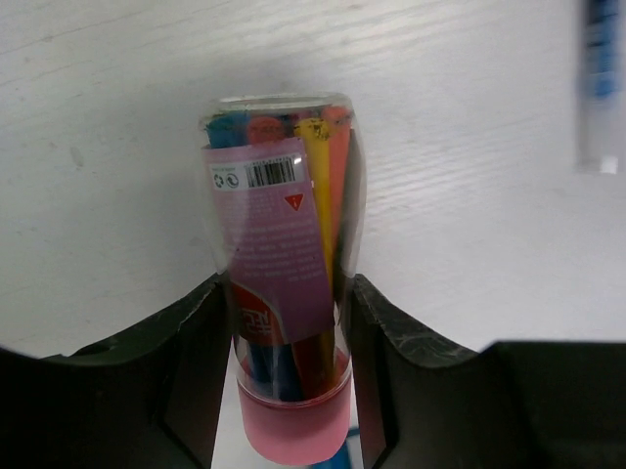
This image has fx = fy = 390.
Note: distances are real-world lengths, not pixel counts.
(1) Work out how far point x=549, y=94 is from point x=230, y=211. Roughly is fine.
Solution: 137 mm.
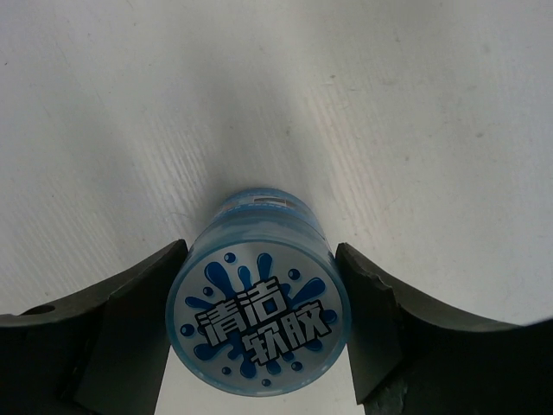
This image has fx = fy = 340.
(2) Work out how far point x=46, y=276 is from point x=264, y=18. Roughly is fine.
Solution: 182 mm.
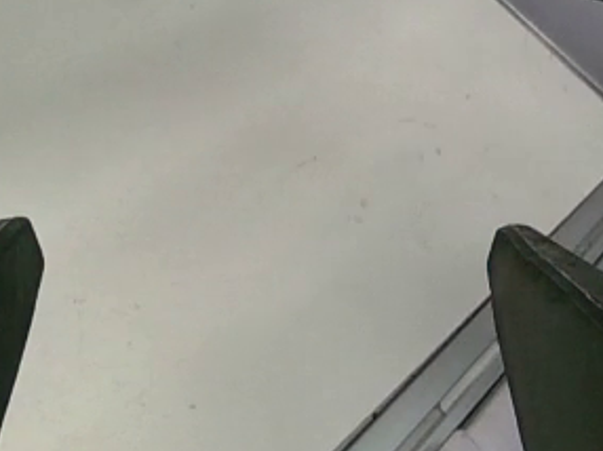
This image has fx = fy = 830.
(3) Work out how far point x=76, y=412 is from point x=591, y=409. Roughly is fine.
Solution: 375 mm.
